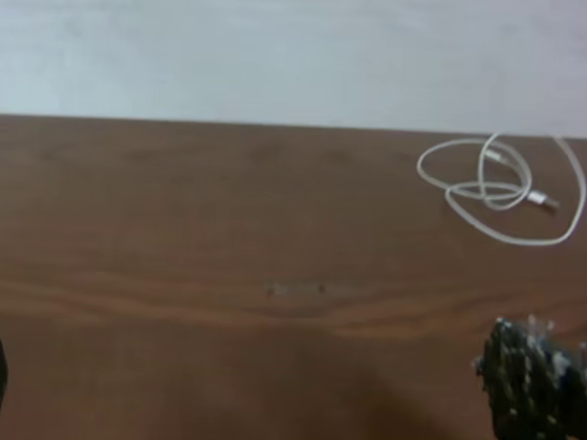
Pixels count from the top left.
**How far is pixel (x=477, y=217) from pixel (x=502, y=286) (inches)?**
approximately 3.8 in

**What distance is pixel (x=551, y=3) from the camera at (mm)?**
approximately 549 mm

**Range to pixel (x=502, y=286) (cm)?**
approximately 38.8 cm

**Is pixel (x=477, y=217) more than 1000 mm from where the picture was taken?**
no

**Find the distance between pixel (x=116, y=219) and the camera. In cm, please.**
approximately 41.5 cm

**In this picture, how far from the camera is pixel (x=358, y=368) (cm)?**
approximately 30.9 cm

